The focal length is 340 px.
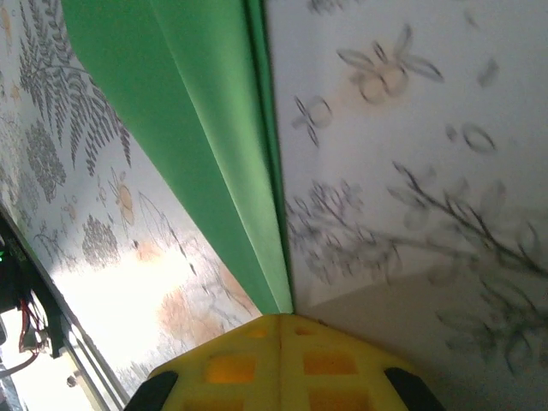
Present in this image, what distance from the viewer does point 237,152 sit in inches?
3.10

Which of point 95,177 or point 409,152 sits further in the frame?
point 95,177

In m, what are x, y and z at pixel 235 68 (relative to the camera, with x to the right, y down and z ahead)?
(-0.009, -0.030, 0.072)

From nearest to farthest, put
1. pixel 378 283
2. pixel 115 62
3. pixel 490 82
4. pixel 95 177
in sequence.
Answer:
pixel 490 82, pixel 378 283, pixel 115 62, pixel 95 177

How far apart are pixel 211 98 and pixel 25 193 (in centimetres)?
27.3

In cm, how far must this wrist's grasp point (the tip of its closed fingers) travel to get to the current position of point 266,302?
1.0

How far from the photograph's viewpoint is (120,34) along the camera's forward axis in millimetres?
98

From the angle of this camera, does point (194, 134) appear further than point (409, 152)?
Yes

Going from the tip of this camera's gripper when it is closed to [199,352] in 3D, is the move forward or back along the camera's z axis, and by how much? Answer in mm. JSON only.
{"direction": "back", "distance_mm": 23}

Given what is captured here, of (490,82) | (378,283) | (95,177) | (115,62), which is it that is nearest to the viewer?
(490,82)

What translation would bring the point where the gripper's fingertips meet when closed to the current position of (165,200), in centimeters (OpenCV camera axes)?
(-4.2, -3.7, 2.9)

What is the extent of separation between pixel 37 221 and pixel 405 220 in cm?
29.9

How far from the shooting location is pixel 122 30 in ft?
0.316

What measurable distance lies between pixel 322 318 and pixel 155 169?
7.9 centimetres

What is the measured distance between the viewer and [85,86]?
0.146 metres

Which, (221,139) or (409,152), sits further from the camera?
(221,139)

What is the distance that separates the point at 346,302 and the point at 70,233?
20.1cm

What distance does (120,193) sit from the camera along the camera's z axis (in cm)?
14.8

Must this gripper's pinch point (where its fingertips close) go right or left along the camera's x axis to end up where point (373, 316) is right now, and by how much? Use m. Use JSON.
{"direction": "right", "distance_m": 0.020}

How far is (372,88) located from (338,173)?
1.8 centimetres

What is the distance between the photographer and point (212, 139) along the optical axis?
0.083 metres

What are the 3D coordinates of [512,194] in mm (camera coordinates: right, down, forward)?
(37, -2, 51)

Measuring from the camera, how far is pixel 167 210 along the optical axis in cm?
12.3

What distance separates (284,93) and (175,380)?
6.2 centimetres

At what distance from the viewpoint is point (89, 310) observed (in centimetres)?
22.7

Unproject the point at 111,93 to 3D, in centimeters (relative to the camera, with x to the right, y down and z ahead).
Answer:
(-5.8, -3.9, 11.6)

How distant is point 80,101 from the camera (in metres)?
0.154
